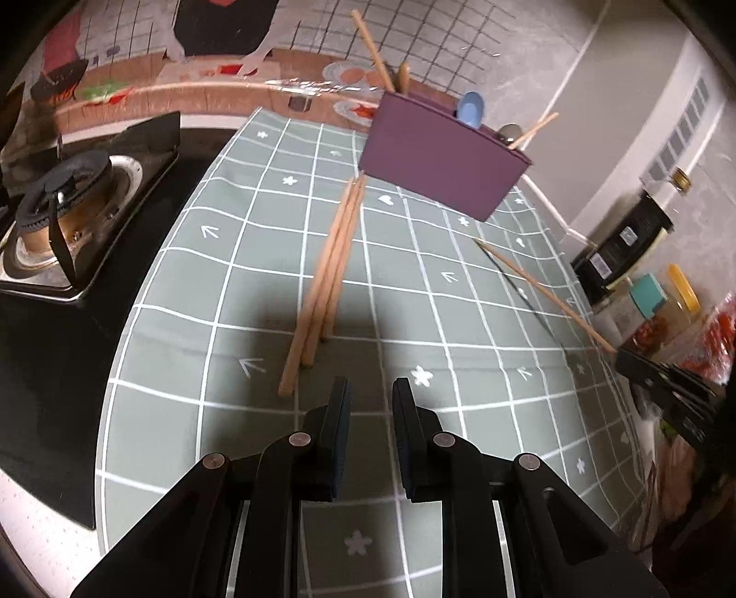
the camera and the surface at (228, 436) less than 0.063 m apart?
no
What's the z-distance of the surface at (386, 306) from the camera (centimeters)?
19.7
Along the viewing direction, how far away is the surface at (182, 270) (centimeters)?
15.0
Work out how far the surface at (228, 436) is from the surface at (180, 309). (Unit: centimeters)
7.7
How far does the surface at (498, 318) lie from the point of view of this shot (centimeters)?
23.3
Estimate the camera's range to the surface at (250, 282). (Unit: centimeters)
17.1
